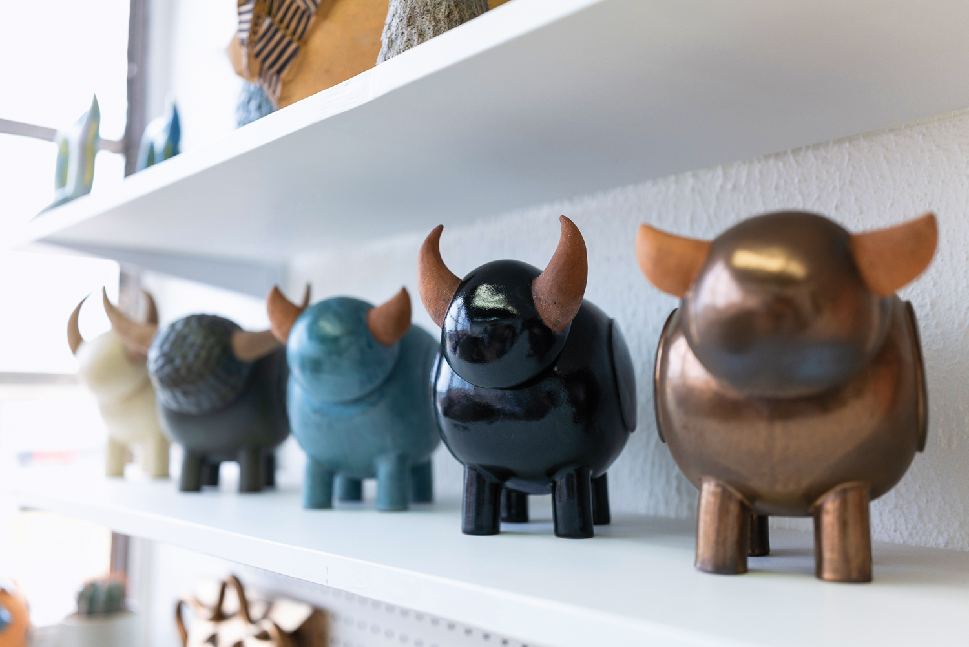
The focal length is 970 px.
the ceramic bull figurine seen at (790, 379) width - 14 cm.
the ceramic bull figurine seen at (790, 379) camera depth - 51 cm.
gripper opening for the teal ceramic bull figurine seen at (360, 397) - 11 cm.
